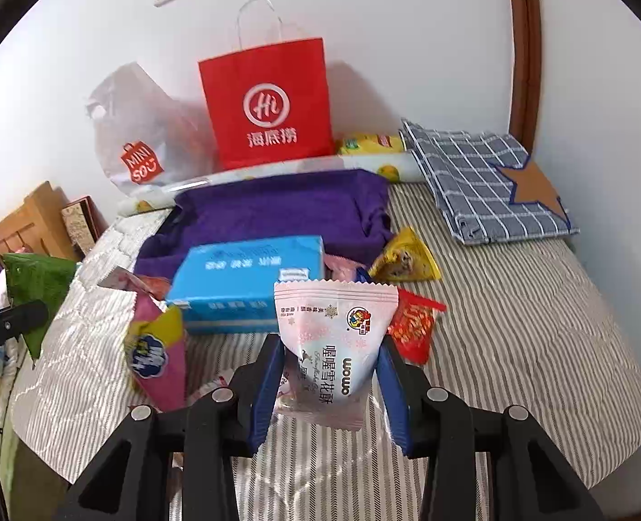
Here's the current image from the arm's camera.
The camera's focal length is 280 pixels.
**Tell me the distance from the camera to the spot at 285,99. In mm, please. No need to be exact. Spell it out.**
Four hundred thirty-three millimetres

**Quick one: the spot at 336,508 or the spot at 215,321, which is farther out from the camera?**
The spot at 215,321

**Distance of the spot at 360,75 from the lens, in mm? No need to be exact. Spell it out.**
Five hundred four millimetres

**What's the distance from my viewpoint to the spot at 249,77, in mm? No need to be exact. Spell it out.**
Four hundred five millimetres

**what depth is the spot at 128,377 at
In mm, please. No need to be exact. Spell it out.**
Two hundred thirty-four millimetres

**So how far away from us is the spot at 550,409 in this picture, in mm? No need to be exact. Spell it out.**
One hundred sixty-two millimetres

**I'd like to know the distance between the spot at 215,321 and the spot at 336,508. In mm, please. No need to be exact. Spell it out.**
Two hundred one millimetres

